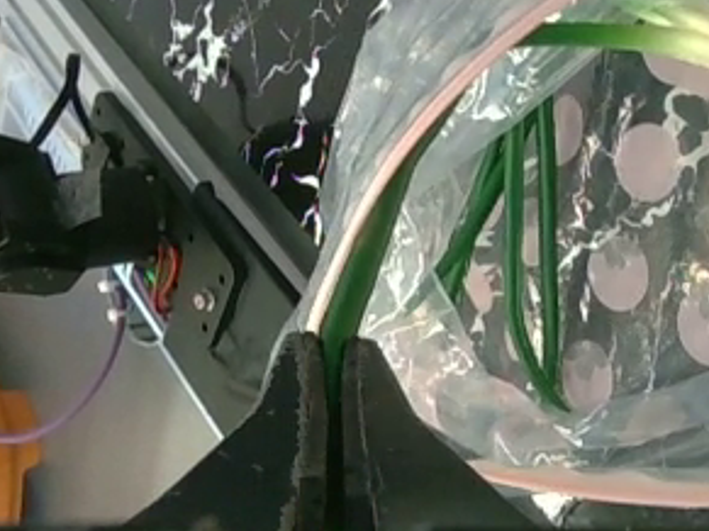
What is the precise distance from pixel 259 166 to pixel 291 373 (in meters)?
0.434

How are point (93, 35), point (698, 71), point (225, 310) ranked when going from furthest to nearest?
1. point (93, 35)
2. point (225, 310)
3. point (698, 71)

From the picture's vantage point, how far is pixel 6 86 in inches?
32.03

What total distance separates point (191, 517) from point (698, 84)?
305 millimetres

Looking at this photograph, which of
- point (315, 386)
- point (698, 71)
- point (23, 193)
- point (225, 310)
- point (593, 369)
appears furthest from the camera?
point (225, 310)

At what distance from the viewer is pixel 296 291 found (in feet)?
1.763

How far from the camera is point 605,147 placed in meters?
0.370

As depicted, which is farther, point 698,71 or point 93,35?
point 93,35

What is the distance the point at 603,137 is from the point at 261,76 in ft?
0.750

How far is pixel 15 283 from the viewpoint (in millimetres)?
551

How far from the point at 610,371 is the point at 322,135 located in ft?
0.654

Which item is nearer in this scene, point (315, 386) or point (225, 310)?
point (315, 386)

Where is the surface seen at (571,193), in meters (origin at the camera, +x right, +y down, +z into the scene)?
(0.087, -0.029, 0.385)

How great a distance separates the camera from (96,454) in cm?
76.9

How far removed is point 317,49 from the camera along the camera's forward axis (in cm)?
49.3

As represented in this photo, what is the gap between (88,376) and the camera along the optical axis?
76.0 cm

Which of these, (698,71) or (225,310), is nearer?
(698,71)

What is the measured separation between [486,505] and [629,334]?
30.6 centimetres

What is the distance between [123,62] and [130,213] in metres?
0.126

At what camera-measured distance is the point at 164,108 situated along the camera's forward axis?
617 millimetres

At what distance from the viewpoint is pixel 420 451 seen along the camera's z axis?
0.096 meters

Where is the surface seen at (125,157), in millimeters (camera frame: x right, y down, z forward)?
(-157, -74, 650)

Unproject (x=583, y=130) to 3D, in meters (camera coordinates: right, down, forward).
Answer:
(0.091, -0.054, 0.376)
